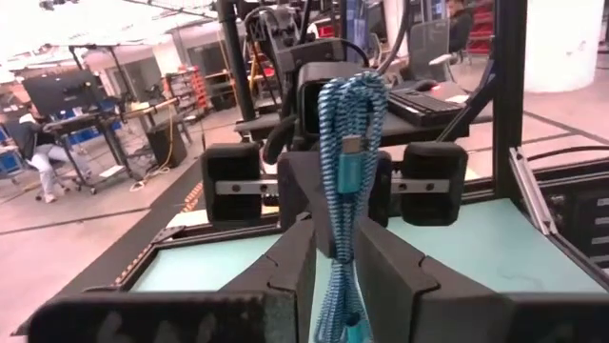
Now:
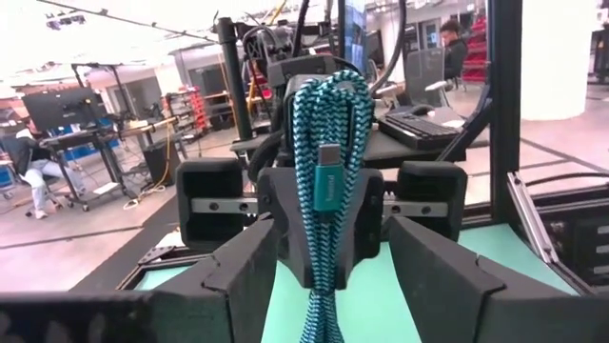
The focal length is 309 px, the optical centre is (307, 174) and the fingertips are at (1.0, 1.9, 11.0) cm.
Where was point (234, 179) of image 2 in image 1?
[253, 163]
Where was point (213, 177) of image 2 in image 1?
[235, 162]
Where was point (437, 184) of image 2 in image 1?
[440, 163]
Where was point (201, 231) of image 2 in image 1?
[223, 211]
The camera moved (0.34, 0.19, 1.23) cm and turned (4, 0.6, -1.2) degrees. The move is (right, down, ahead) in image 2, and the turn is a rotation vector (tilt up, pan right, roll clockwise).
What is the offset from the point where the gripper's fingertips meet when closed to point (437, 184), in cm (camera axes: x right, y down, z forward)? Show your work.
In image 1: (440, 163)
Lens distortion: small
With the camera's turn undone = (440, 163) rotated by (-4, -0.6, 1.2) degrees = (436, 187)
Disparity in y = 187 − 184 = 3 px, too small to triangulate
Depth ≈ 19.0 cm
Right of the camera = (x − centre x) × depth / focal length = (437 − 307) × 19.0 / 309 = 8.0 cm
Down from the camera = (y − centre y) × depth / focal length = (184 − 174) × 19.0 / 309 = 0.6 cm
Offset = (right, down, depth) − fingertips = (8.0, 0.6, 19.0) − (1.0, 1.9, 11.0) = (7.0, -1.3, 8.0) cm
Would the fingertips close on that exact spot? no
